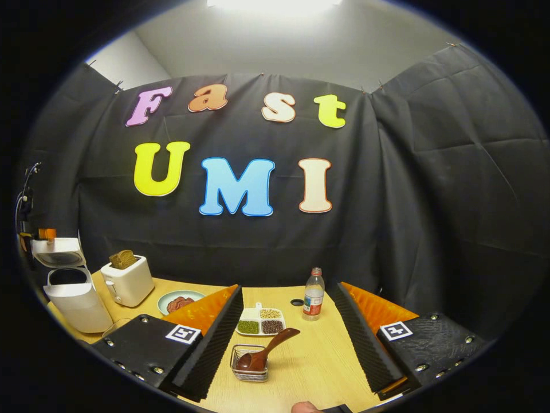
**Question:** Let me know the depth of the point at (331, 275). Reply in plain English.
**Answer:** The picture puts the point at (331, 275) at a depth of 86.2 centimeters.

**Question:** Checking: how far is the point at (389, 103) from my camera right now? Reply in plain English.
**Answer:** Seen from the camera, the point at (389, 103) lies at a depth of 88.8 centimeters.

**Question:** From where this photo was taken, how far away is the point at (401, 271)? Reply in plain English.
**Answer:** Along the camera's viewing axis, the point at (401, 271) is 60.1 centimeters out.

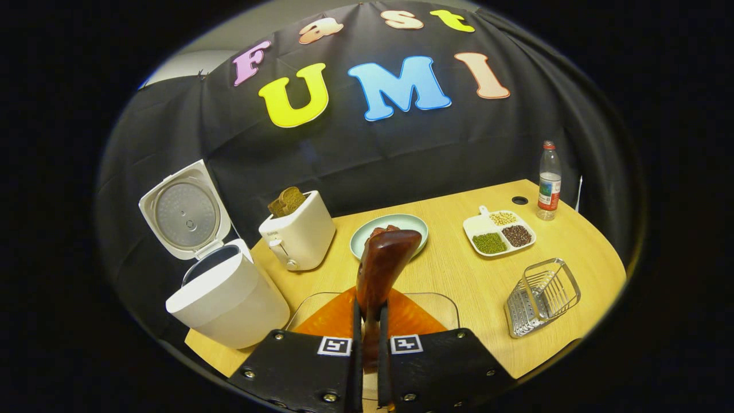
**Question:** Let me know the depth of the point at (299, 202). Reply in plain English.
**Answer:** The picture puts the point at (299, 202) at a depth of 48.3 centimeters.

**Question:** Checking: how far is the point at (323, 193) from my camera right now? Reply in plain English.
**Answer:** Seen from the camera, the point at (323, 193) lies at a depth of 80.9 centimeters.

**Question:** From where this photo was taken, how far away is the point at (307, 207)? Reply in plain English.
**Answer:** Along the camera's viewing axis, the point at (307, 207) is 47.6 centimeters out.

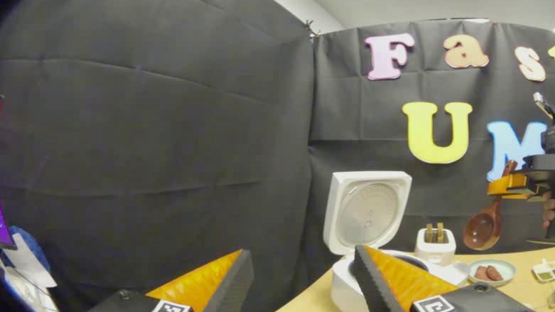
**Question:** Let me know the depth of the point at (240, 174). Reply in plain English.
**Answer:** The picture puts the point at (240, 174) at a depth of 95.0 centimeters.

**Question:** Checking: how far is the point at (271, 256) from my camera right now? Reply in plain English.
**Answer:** Seen from the camera, the point at (271, 256) lies at a depth of 107.3 centimeters.

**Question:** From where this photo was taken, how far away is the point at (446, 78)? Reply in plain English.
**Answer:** Along the camera's viewing axis, the point at (446, 78) is 86.9 centimeters out.

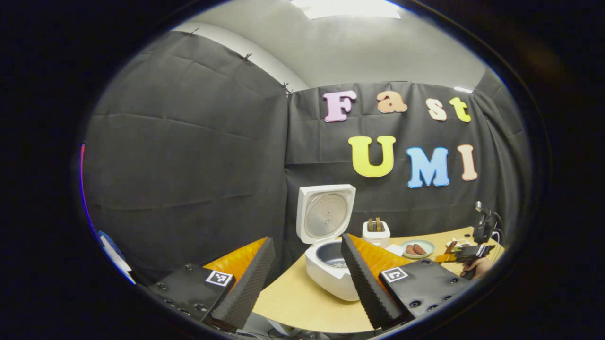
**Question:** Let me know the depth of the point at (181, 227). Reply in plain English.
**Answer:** The picture puts the point at (181, 227) at a depth of 48.0 centimeters.

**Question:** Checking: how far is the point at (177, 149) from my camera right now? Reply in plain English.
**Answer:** Seen from the camera, the point at (177, 149) lies at a depth of 49.2 centimeters.

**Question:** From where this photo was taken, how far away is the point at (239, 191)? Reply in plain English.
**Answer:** Along the camera's viewing axis, the point at (239, 191) is 85.5 centimeters out.

